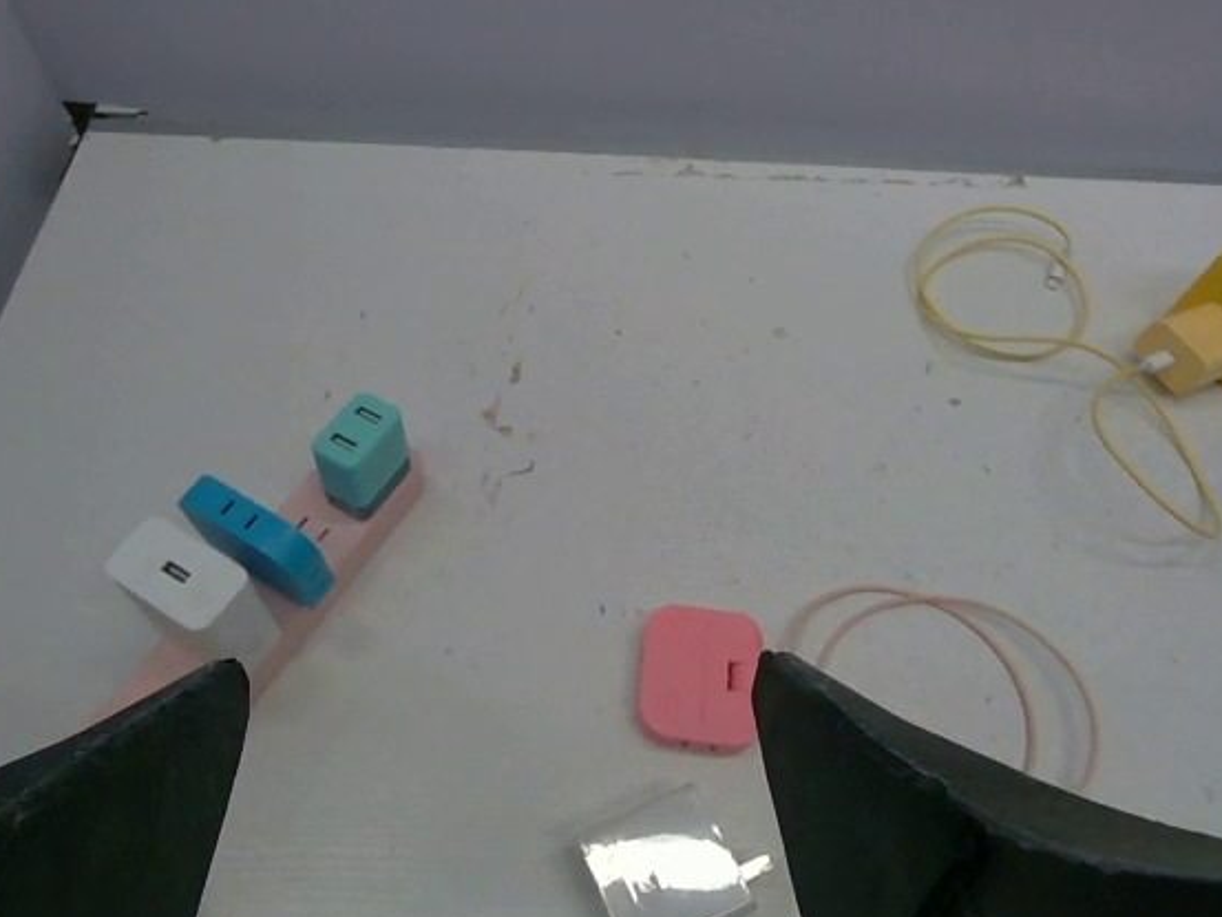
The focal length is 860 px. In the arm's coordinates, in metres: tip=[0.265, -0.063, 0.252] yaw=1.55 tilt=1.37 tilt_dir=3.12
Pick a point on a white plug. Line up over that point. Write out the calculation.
White plug: pixel (177, 577)
Spot straight below the gripper: (517, 880)
Error right in the picture ≈ -0.133 m
Error up in the picture ≈ 0.099 m
Picture right, in the arm's axes = (cos(yaw), sin(yaw)) = (cos(1.55), sin(1.55)) = (0.021, 1.000)
Picture up, in the arm's axes = (-sin(yaw), cos(yaw)) = (-1.000, 0.021)
Move = error right × picture right + error up × picture up = -0.133 × (0.021, 1.000) + 0.099 × (-1.000, 0.021) = (-0.102, -0.131) m
Goal = tip + move = (0.265, -0.063) + (-0.102, -0.131) = (0.163, -0.194) m
Length of the move = √((-0.102)² + (-0.131)²) = 0.166 m
Already lined up (within 0.02 m)? 0.166 ≥ 0.02, so no
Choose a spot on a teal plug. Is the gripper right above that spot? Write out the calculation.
Teal plug: pixel (361, 447)
Spot straight below the gripper: (517, 880)
Error right in the picture ≈ -0.071 m
Error up in the picture ≈ 0.170 m
Picture right, in the arm's axes = (cos(yaw), sin(yaw)) = (cos(1.55), sin(1.55)) = (0.021, 1.000)
Picture up, in the arm's axes = (-sin(yaw), cos(yaw)) = (-1.000, 0.021)
Move = error right × picture right + error up × picture up = -0.071 × (0.021, 1.000) + 0.170 × (-1.000, 0.021) = (-0.171, -0.067) m
Goal = tip + move = (0.265, -0.063) + (-0.171, -0.067) = (0.094, -0.130) m
Length of the move = √((-0.171)² + (-0.067)²) = 0.184 m
Lined up (within 0.02 m)? 0.184 ≥ 0.02, so no
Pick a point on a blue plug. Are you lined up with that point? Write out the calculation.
Blue plug: pixel (255, 535)
Spot straight below the gripper: (517, 880)
Error right in the picture ≈ -0.105 m
Error up in the picture ≈ 0.117 m
Picture right, in the arm's axes = (cos(yaw), sin(yaw)) = (cos(1.55), sin(1.55)) = (0.021, 1.000)
Picture up, in the arm's axes = (-sin(yaw), cos(yaw)) = (-1.000, 0.021)
Move = error right × picture right + error up × picture up = -0.105 × (0.021, 1.000) + 0.117 × (-1.000, 0.021) = (-0.119, -0.103) m
Goal = tip + move = (0.265, -0.063) + (-0.119, -0.103) = (0.146, -0.166) m
Length of the move = √((-0.119)² + (-0.103)²) = 0.157 m
Lined up (within 0.02 m)? 0.157 ≥ 0.02, so no
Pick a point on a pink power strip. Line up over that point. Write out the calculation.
Pink power strip: pixel (343, 544)
Spot straight below the gripper: (517, 880)
Error right in the picture ≈ -0.083 m
Error up in the picture ≈ 0.145 m
Picture right, in the arm's axes = (cos(yaw), sin(yaw)) = (cos(1.55), sin(1.55)) = (0.021, 1.000)
Picture up, in the arm's axes = (-sin(yaw), cos(yaw)) = (-1.000, 0.021)
Move = error right × picture right + error up × picture up = -0.083 × (0.021, 1.000) + 0.145 × (-1.000, 0.021) = (-0.147, -0.080) m
Goal = tip + move = (0.265, -0.063) + (-0.147, -0.080) = (0.118, -0.143) m
Length of the move = √((-0.147)² + (-0.080)²) = 0.167 m
Already lined up (within 0.02 m)? 0.167 ≥ 0.02, so no
